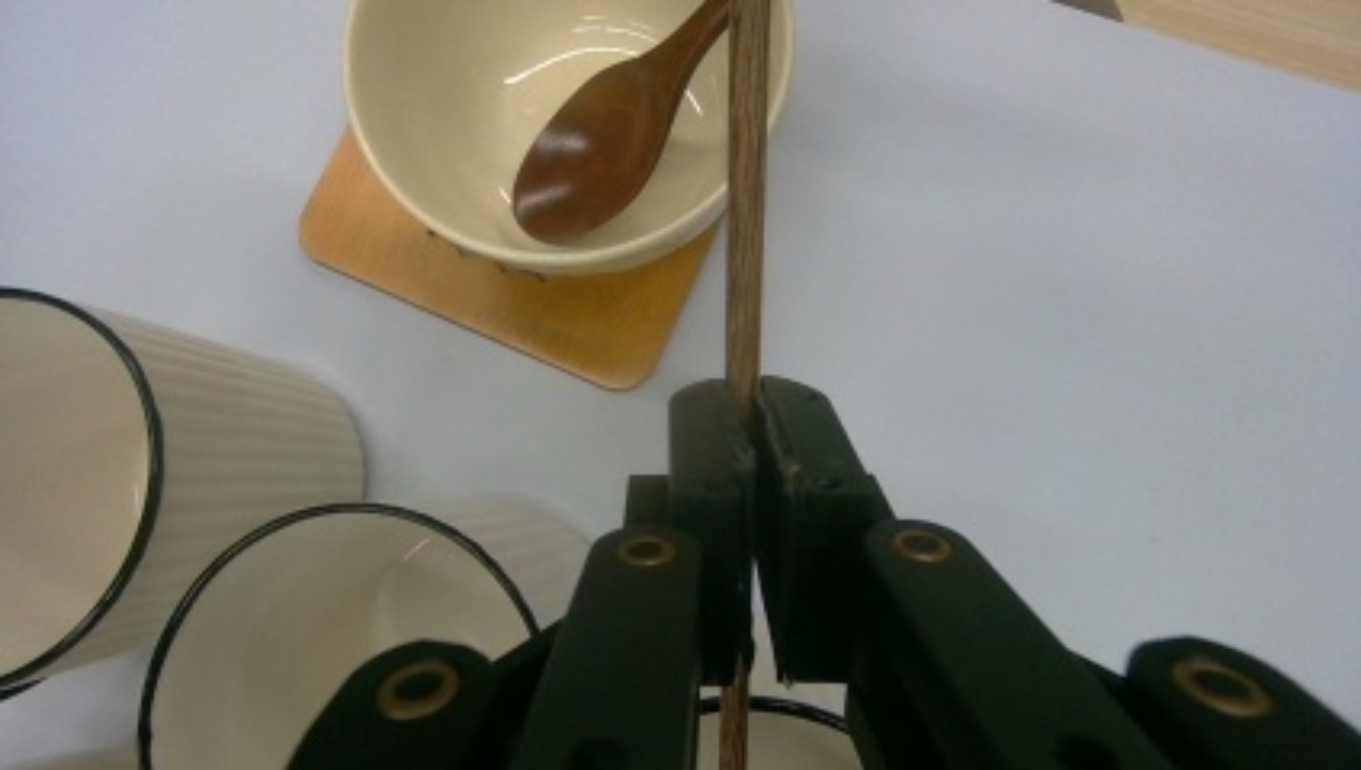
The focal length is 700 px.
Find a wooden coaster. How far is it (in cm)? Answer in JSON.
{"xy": [589, 322], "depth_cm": 24.0}
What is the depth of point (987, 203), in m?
0.240
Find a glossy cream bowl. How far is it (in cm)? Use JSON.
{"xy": [467, 68], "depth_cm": 22.1}
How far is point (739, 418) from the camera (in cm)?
10.2
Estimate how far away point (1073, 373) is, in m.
0.232
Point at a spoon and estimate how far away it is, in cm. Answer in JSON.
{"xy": [589, 165], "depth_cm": 21.7}
